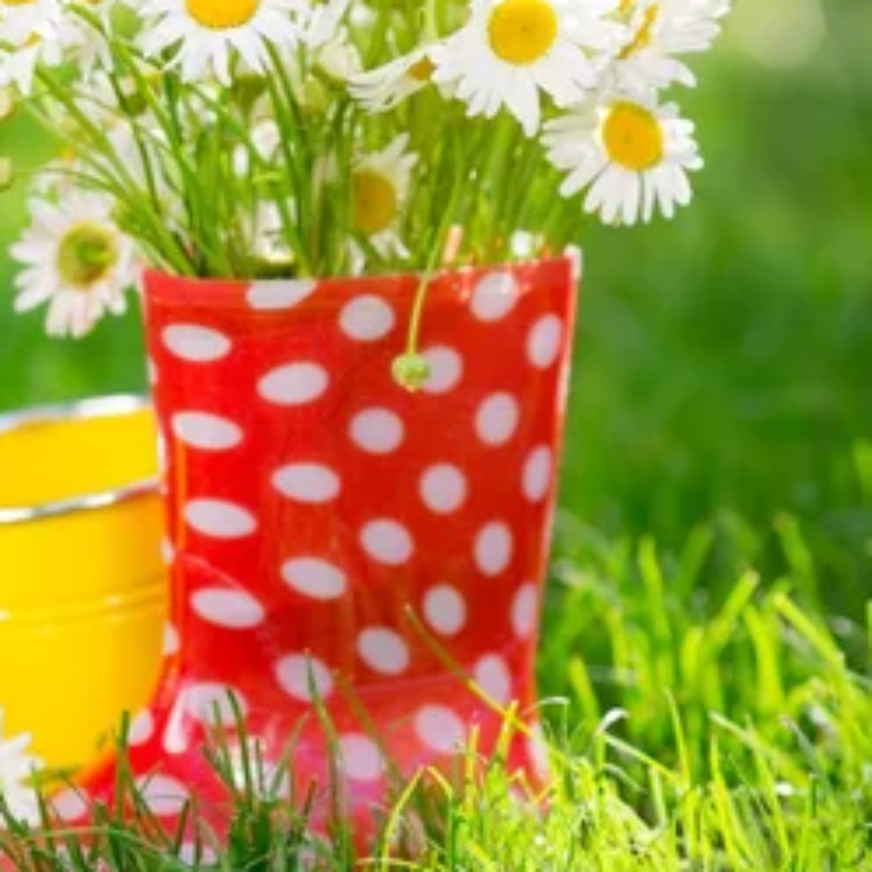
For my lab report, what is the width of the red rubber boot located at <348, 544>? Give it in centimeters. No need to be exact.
About 11 centimeters.
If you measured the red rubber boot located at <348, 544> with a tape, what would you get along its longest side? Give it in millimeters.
About 171 millimeters.
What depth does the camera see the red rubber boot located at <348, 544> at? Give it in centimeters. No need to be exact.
About 114 centimeters.
